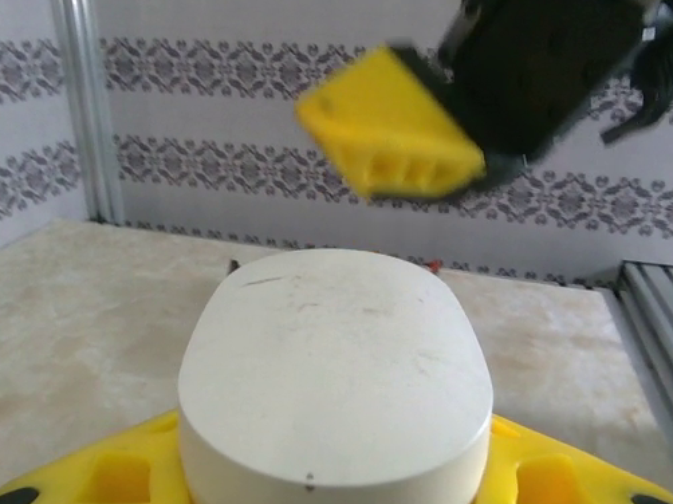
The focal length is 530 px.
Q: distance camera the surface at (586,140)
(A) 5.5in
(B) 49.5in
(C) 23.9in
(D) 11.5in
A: (C)
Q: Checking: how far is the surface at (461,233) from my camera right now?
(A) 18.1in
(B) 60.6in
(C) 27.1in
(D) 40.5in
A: (C)
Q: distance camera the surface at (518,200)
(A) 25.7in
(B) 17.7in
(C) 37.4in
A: (A)
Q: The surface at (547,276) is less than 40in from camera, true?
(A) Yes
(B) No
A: (A)
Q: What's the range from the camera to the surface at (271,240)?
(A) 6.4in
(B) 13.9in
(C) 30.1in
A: (C)
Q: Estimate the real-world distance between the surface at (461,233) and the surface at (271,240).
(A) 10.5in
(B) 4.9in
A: (A)
